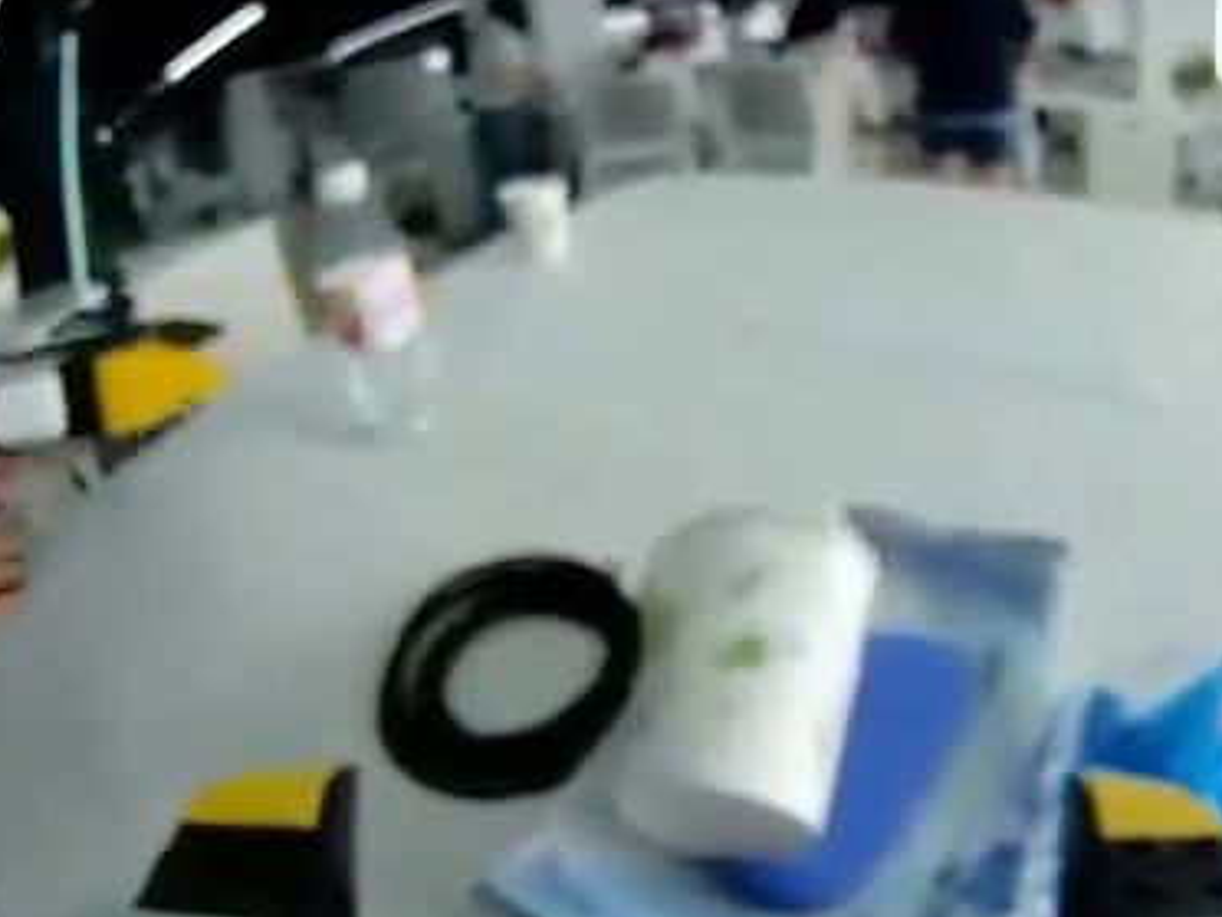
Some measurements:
To separate the white paper cup at 537,202 from the white roll at 753,596 by inserting the gripper between them, on which side of the white paper cup at 537,202 does it enter in the image, right or left? -> right
To find the white roll at 753,596 in the image after spotting the white paper cup at 537,202, should I look left or right? -> right
